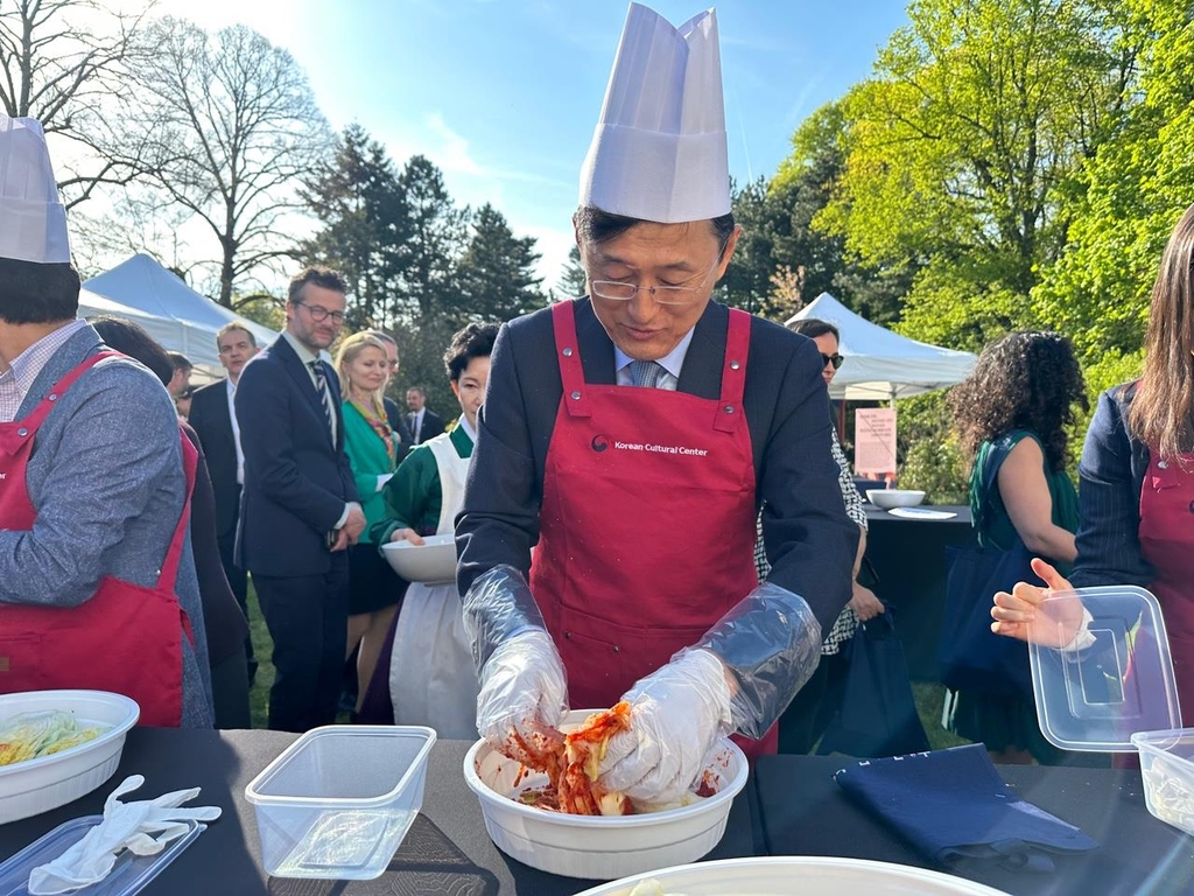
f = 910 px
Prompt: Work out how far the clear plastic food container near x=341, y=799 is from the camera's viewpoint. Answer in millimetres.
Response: 826

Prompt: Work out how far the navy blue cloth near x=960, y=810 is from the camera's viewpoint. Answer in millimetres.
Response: 929

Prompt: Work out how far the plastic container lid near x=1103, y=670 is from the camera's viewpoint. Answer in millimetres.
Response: 1096

